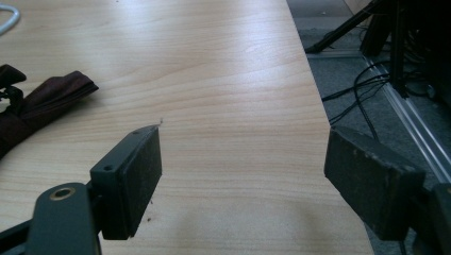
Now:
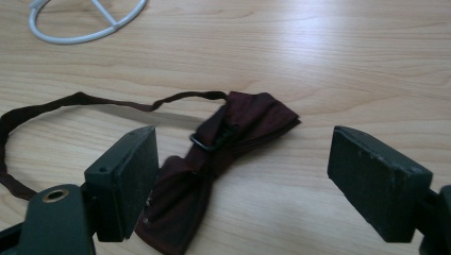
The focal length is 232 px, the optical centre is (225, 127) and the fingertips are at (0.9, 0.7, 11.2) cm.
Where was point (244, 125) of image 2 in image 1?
[43, 96]
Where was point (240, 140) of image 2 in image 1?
[34, 106]
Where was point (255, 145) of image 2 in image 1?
[49, 109]
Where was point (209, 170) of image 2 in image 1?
out of view
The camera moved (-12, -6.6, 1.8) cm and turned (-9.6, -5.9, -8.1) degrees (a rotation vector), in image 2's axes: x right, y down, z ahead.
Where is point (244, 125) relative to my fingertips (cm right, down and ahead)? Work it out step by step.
Match in image 1: (43, 96)
Lens distortion: small
Without the rotation = (43, 96) rotated by (9.6, 5.9, 8.1) degrees = (80, 35)
Parallax in x = 80 − 244 = -164 px
Pixels from centre = 80 − 225 = -145 px
Depth = (focal length × move right − pixels from centre × move ahead) / parallax = (232 × (-12) − (-145) × 1.8) / (-164) = (-2784 − (-261)) / (-164) = -2523 / (-164) = 15.4 cm
Right of the camera = (x − centre x) × depth / focal length = (244 − 225) × 15.4 / 232 = 1.3 cm
Down from the camera = (y − centre y) × depth / focal length = (125 − 127) × 15.4 / 232 = -0.1 cm
Offset = (right, down, depth) − fingertips = (1.3, -0.1, 15.4) − (0.9, 0.7, 11.2) = (0.4, -0.8, 4.2) cm
Between the fingers? no
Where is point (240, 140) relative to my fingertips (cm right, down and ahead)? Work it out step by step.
Match in image 1: (34, 106)
Lens distortion: small
Without the rotation = (34, 106) rotated by (9.6, 5.9, 8.1) degrees = (72, 45)
Parallax in x = 72 − 240 = -168 px
Pixels from centre = 72 − 225 = -153 px
Depth = (focal length × move right − pixels from centre × move ahead) / parallax = (232 × (-12) − (-153) × 1.8) / (-168) = (-2784 − (-275.4)) / (-168) = -2508.6 / (-168) = 14.9 cm
Right of the camera = (x − centre x) × depth / focal length = (240 − 225) × 14.9 / 232 = 1.0 cm
Down from the camera = (y − centre y) × depth / focal length = (140 − 127) × 14.9 / 232 = 0.8 cm
Offset = (right, down, depth) − fingertips = (1.0, 0.8, 14.9) − (0.9, 0.7, 11.2) = (0.1, 0.1, 3.7) cm
Between the fingers? no
